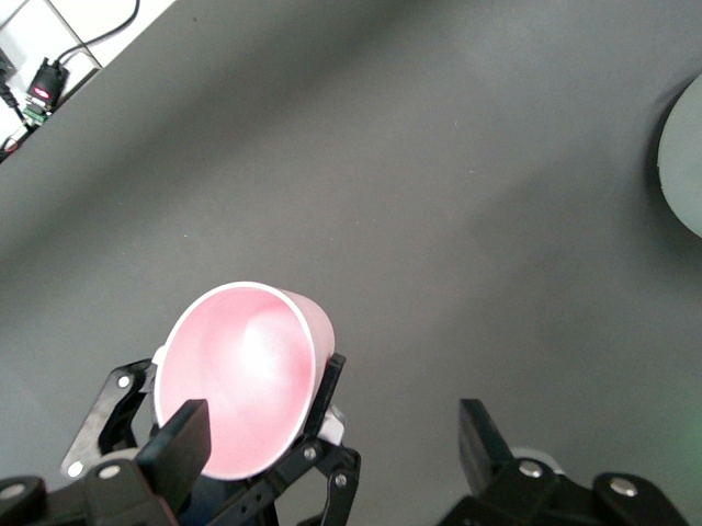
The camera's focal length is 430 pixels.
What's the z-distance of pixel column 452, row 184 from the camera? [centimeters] About 56.1 cm.
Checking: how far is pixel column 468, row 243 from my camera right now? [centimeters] The camera is 57.5 cm from pixel column 468, row 243.
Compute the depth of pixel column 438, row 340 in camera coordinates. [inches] About 23.8 in.
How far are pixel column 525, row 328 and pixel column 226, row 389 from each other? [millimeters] It comes to 467 mm.
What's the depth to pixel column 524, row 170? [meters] Its depth is about 0.550 m.
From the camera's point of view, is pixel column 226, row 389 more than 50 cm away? no
